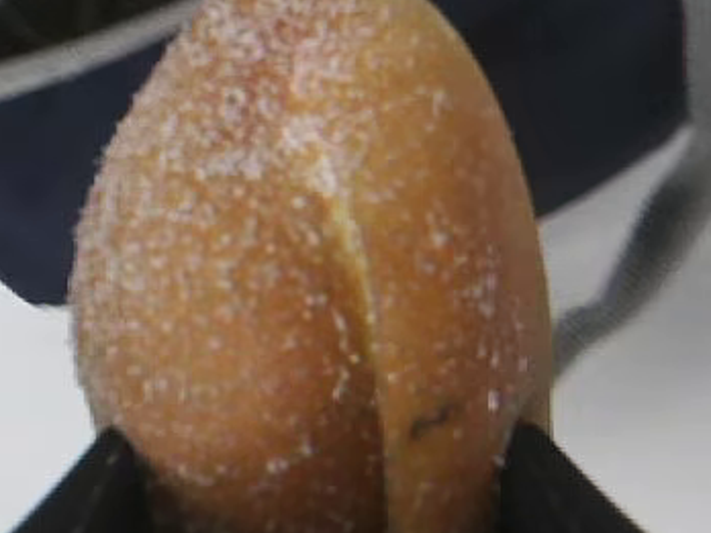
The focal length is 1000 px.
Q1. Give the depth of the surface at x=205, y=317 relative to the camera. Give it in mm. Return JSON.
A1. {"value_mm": 100}

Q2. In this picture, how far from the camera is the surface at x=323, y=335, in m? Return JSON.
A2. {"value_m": 0.097}

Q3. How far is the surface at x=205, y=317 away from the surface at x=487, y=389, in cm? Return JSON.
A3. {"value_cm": 3.0}

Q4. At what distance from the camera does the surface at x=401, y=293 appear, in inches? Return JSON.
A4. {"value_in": 3.9}

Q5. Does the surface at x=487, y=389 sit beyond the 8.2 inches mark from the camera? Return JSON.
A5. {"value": false}

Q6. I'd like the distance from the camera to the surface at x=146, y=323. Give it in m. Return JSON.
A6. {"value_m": 0.104}

